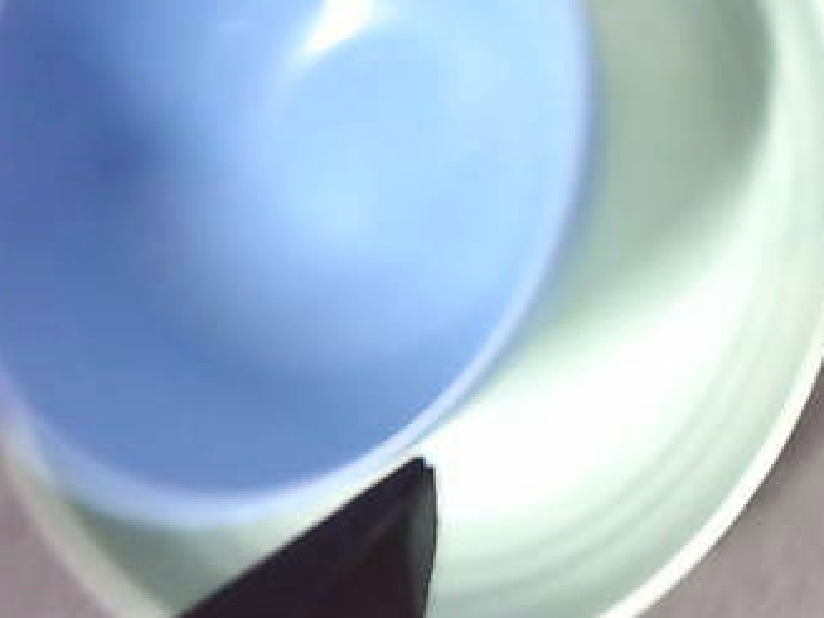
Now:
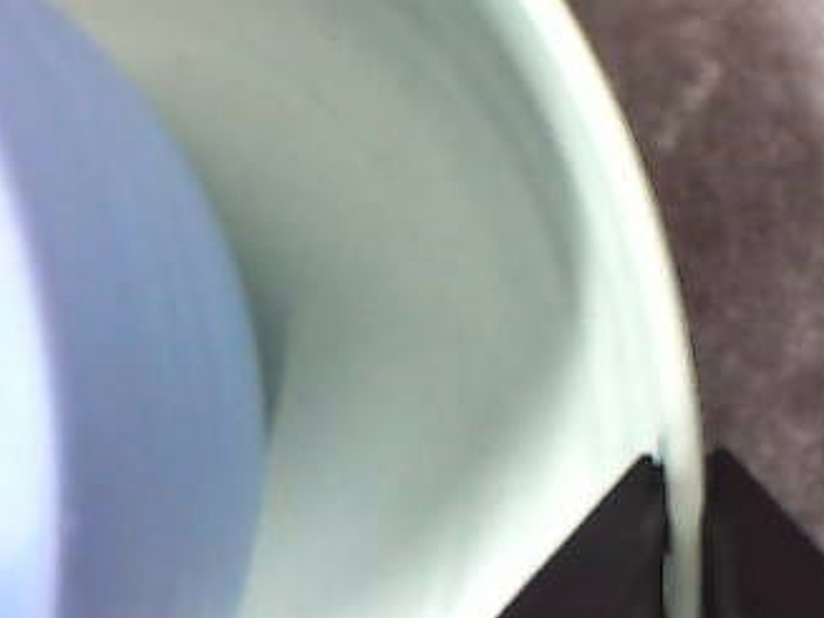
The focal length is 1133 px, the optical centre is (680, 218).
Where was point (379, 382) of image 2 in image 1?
[633, 154]
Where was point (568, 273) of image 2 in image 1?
[758, 82]
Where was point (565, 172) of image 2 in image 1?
[762, 22]
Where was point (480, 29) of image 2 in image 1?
out of view
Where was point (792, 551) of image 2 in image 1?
on the gripper
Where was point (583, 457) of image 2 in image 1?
[765, 185]
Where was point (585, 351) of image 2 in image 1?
[768, 125]
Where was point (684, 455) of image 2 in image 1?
out of view
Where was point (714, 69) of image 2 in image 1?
out of view
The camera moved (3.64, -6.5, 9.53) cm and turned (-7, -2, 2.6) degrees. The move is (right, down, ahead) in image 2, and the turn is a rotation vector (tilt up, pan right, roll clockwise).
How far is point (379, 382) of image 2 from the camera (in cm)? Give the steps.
In image 1: (633, 154)
Lens distortion: small
With the camera's turn undone = (633, 154) rotated by (7, 2, -2.6) degrees = (666, 15)
Shift in y = 15 − 382 = -367 px
Pixels from centre = 15 − 218 = -203 px
Depth = (focal length × move down − pixels from centre × move ahead) / shift = (1133 × (-6.5) − (-203) × 9.53) / (-367) = (-7364.5 − (-1934.59)) / (-367) = -5429.91 / (-367) = 14.8 cm
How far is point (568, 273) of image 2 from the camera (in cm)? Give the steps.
In image 1: (758, 82)
Lens distortion: small
With the camera's turn undone = (758, 82) rotated by (7, 2, -2.6) degrees = (791, -66)
Shift in y = -66 − 273 = -339 px
Pixels from centre = -66 − 218 = -284 px
Depth = (focal length × move down − pixels from centre × move ahead) / shift = (1133 × (-6.5) − (-284) × 9.53) / (-339) = (-7364.5 − (-2706.52)) / (-339) = -4657.98 / (-339) = 13.7 cm
